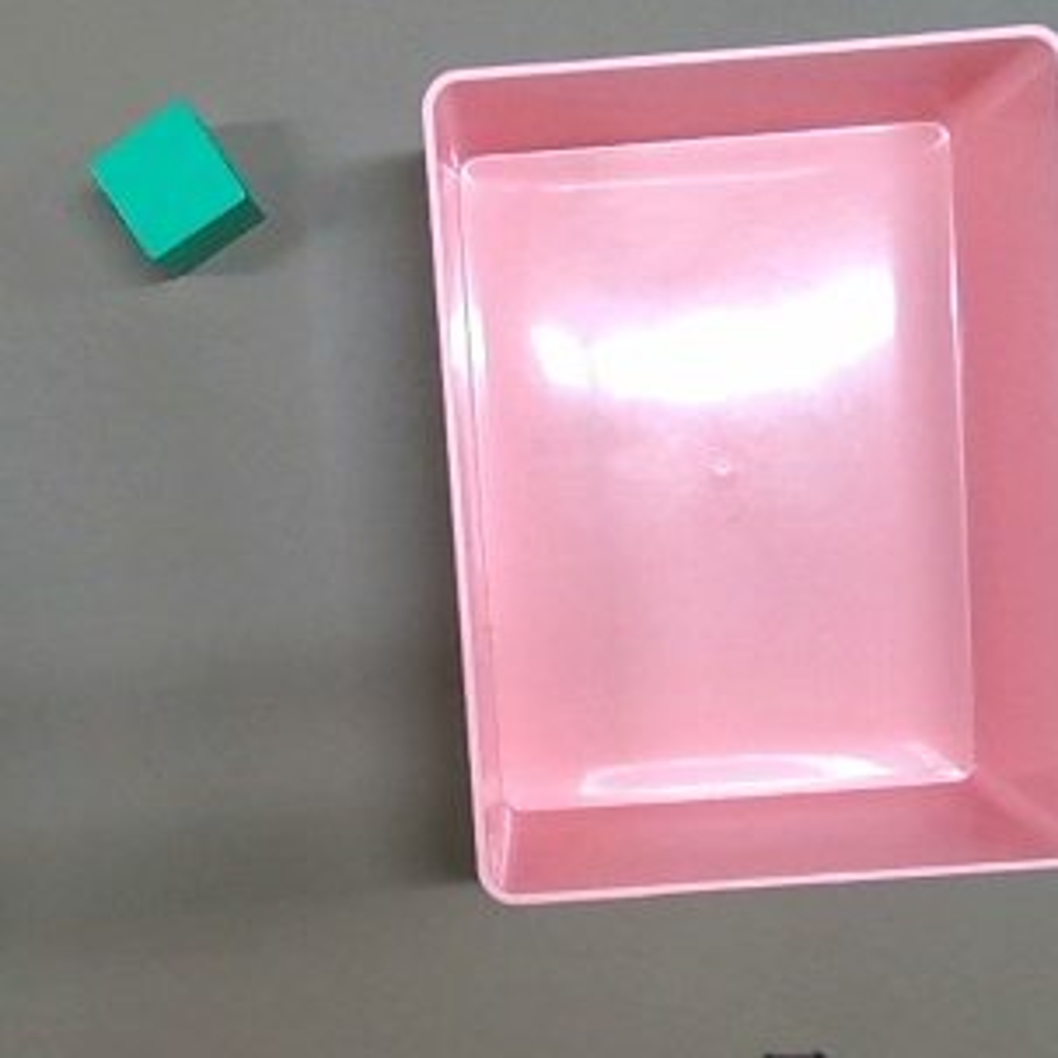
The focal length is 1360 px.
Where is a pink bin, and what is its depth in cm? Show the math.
Position in the image: (1024, 445)
Opposite edges: (742, 52), (801, 881)
Size in pixels = sqrt((801 - 742)^2 + (881 - 52)^2) = 831 px
True size ≈ 32.5 cm
Distance from the camera = focal length * true size / size in pixels = 1360 * 32.5 / 831 = 53.2 cm
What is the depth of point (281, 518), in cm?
62.2
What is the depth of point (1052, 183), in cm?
51.0
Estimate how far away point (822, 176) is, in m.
0.598
